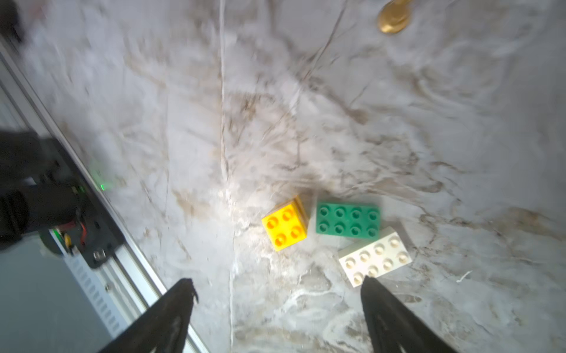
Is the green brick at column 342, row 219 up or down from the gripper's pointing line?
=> The gripper should go down.
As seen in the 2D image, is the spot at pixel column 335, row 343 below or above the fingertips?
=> In the 2D image, the spot at pixel column 335, row 343 is below the fingertips.
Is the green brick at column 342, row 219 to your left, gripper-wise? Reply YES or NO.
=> NO
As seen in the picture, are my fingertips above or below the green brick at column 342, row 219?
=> The fingertips appear below the green brick at column 342, row 219 in the picture.
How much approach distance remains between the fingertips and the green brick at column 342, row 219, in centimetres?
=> Roughly 10.5 centimetres ahead of the tips.
